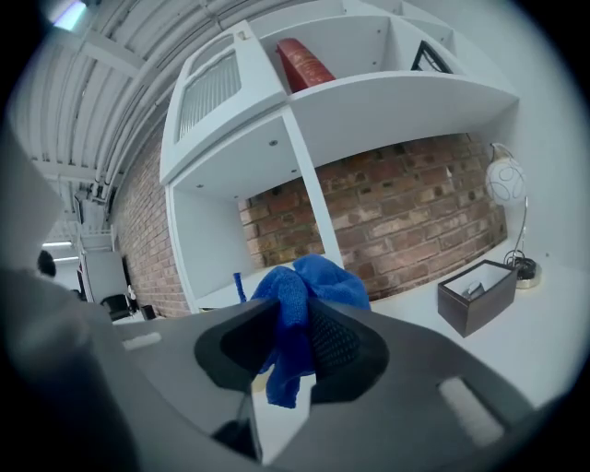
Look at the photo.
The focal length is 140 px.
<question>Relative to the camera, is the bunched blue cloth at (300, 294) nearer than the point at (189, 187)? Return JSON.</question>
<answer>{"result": true}</answer>
